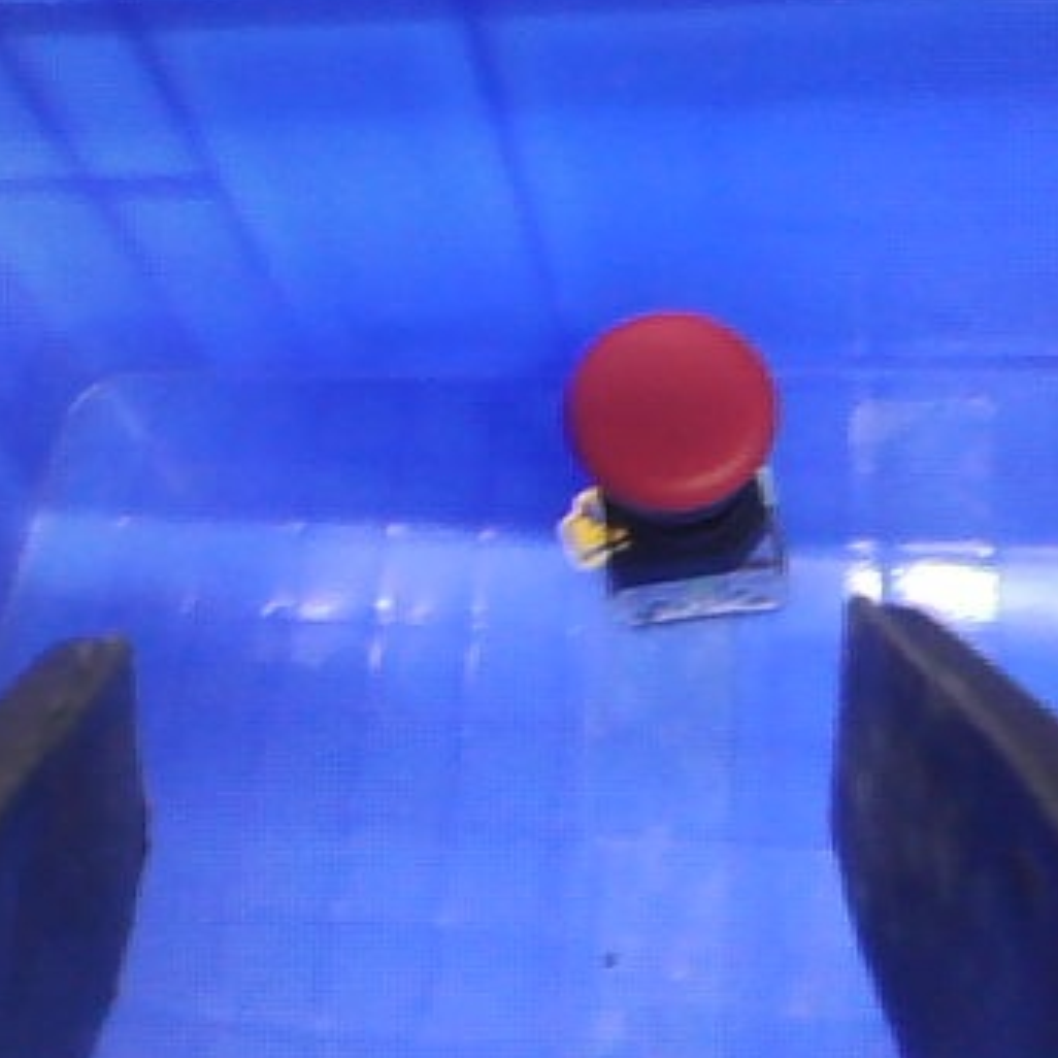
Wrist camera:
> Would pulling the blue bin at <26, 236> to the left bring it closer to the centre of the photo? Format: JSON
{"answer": "no"}
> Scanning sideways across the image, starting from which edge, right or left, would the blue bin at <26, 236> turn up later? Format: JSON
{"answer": "right"}
